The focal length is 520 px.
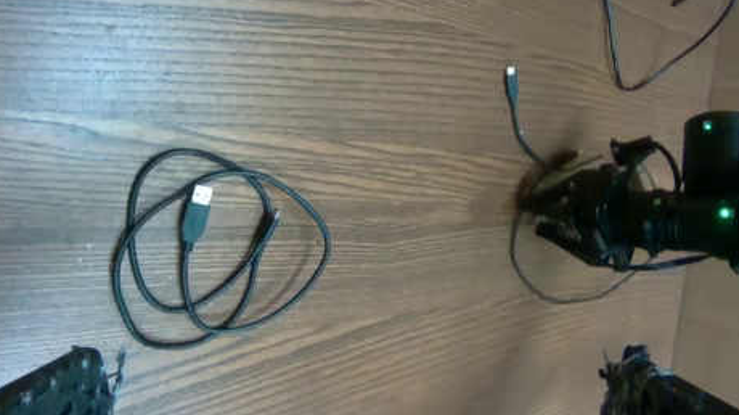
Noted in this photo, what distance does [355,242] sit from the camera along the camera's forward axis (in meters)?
0.471

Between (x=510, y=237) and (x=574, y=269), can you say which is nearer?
(x=510, y=237)

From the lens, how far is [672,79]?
0.769 metres

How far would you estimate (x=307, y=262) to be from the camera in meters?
0.445

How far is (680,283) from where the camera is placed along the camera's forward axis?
2.875 ft

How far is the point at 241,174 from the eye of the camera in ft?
1.301

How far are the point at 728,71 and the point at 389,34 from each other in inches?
26.47

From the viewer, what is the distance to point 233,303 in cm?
41.0

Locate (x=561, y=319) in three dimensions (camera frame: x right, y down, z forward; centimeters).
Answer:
(24.9, 14.5, 68.1)

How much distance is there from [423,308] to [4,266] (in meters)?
0.358

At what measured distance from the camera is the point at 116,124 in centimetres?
34.3

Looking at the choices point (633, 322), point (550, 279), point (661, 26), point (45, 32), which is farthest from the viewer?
point (633, 322)

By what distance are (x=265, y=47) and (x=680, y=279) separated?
80.4cm

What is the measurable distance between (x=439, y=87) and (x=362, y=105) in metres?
0.093

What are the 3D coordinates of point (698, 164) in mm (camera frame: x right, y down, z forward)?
(300, -39, 475)

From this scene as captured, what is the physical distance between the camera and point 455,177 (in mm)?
533

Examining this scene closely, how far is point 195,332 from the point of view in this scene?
1.297ft

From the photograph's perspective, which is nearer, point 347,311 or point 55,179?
point 55,179

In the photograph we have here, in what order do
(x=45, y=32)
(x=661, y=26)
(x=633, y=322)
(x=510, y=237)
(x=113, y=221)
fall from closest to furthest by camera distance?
(x=45, y=32) < (x=113, y=221) < (x=510, y=237) < (x=661, y=26) < (x=633, y=322)

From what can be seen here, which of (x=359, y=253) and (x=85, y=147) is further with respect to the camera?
(x=359, y=253)

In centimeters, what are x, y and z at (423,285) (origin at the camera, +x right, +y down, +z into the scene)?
(5.4, 7.8, 52.8)

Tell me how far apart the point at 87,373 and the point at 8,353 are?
0.992 feet

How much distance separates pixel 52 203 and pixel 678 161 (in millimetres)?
839
